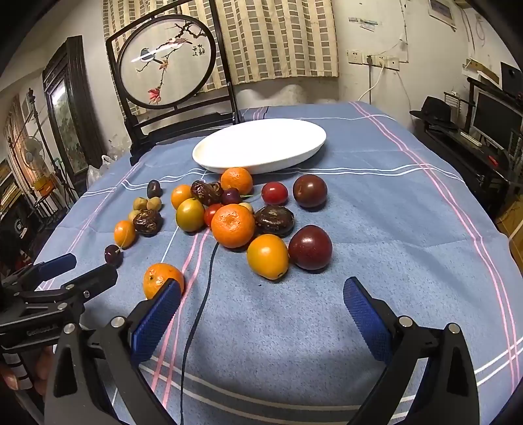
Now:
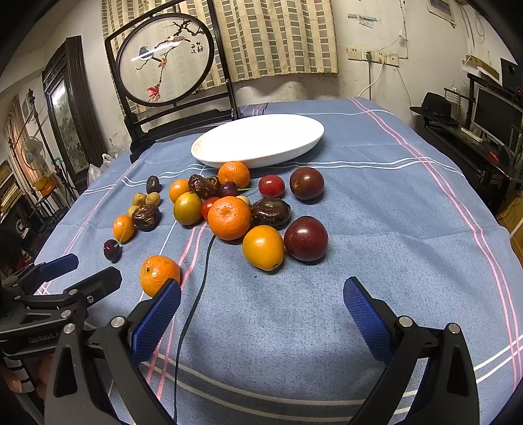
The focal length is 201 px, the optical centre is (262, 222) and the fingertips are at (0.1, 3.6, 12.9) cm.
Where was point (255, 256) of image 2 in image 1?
[259, 265]
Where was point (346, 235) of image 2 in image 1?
[350, 244]
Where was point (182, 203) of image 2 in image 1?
[184, 210]
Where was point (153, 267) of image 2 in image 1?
[157, 275]
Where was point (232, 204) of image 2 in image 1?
[236, 212]
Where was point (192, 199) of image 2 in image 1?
[195, 206]
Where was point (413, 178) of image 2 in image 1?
[415, 185]
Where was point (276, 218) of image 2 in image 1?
[280, 226]
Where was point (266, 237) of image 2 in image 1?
[270, 246]
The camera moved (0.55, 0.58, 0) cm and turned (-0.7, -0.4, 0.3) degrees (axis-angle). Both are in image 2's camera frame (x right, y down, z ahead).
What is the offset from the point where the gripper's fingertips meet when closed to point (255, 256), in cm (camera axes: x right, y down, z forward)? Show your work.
Match in image 1: (259, 265)
Lens distortion: small
With the camera's turn undone = (259, 265) rotated by (0.7, 0.4, -0.3) degrees = (261, 262)
Shift in x = 261 − 255 = 6 px, too small to triangulate
Depth by eye ≈ 16.7 cm
Right of the camera = (x − centre x) × depth / focal length = (255 − 262) × 16.7 / 201 = -0.6 cm
Down from the camera = (y − centre y) × depth / focal length = (256 − 222) × 16.7 / 201 = 2.8 cm
Offset = (right, down, depth) − fingertips = (-0.6, 2.8, 16.7) − (0.1, 3.6, 12.9) = (-0.7, -0.8, 3.8) cm
Between the fingers? no
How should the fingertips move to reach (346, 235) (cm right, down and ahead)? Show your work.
Match in image 1: (350, 244)
Lens distortion: small
With the camera's turn undone = (350, 244) rotated by (0.7, 0.4, -0.3) degrees = (352, 241)
Shift in x = 352 − 346 = 6 px, too small to triangulate
Depth by eye ≈ 18.8 cm
Right of the camera ≈ 8.4 cm
Down from the camera ≈ 1.4 cm
Offset = (right, down, depth) − fingertips = (8.4, 1.4, 18.8) − (0.1, 3.6, 12.9) = (8.3, -2.2, 5.9) cm
Between the fingers? no
